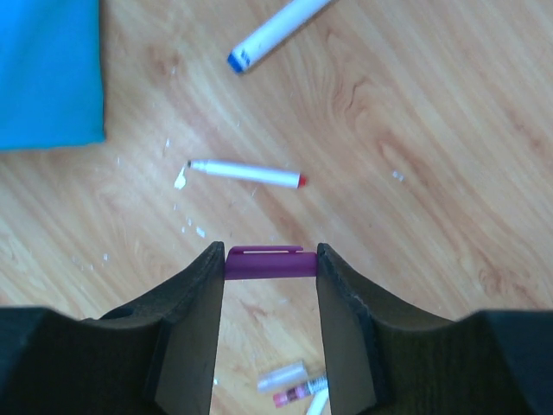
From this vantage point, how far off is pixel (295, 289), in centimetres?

26.0 centimetres.

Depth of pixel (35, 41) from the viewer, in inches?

8.2 inches.

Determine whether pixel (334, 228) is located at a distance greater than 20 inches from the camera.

No.

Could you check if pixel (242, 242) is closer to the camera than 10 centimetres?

No.

